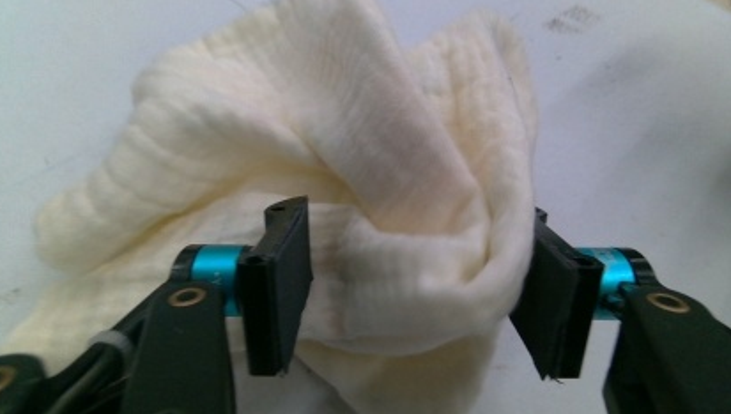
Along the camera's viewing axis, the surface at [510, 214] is 9.4 cm out.
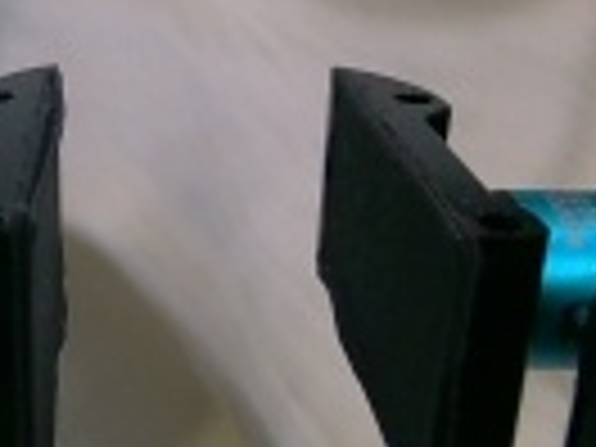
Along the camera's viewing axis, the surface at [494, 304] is 7.8 cm out.
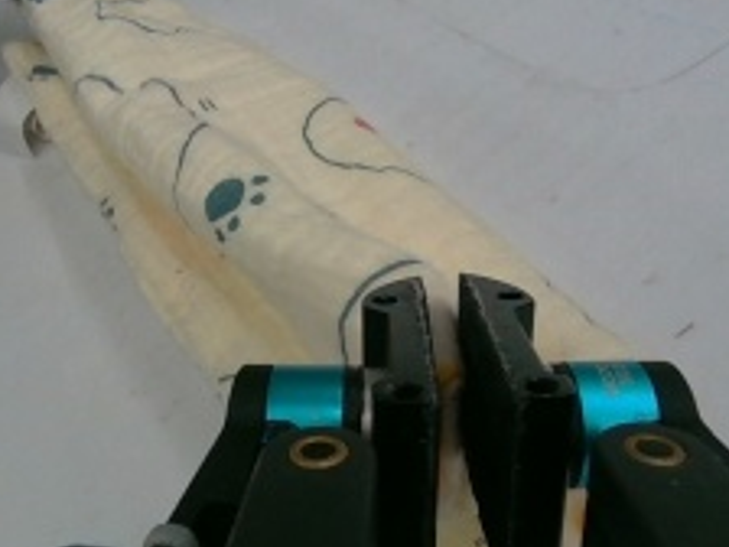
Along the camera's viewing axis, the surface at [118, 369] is 19.2 cm out.
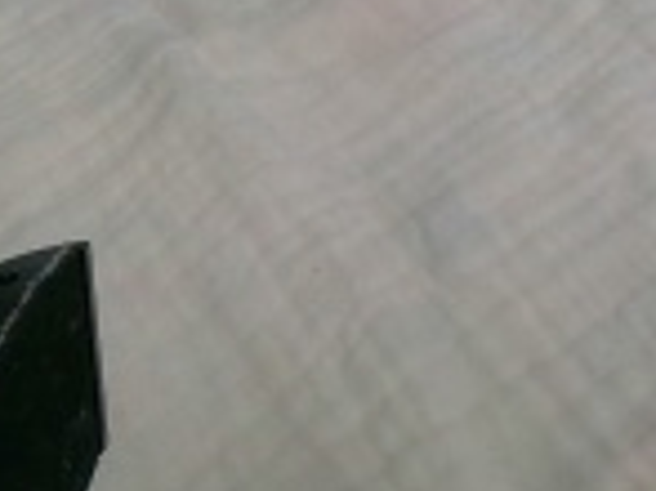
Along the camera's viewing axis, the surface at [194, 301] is 18.2 cm out.
